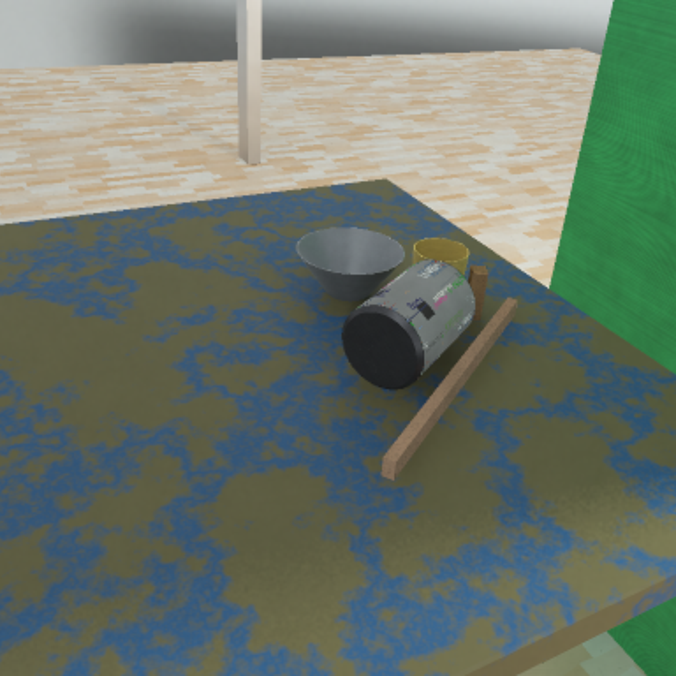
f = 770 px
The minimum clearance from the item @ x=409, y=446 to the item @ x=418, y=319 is 1.2 cm.
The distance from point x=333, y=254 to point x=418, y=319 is 21.2 cm.
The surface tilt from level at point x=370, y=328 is 90°.
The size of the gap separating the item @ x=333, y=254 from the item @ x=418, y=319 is 2.0 cm.
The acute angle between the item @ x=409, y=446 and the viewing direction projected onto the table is 27°.
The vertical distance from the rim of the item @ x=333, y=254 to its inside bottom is 4.3 cm.
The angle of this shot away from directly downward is 58°.
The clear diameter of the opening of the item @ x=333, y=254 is 10.2 cm.
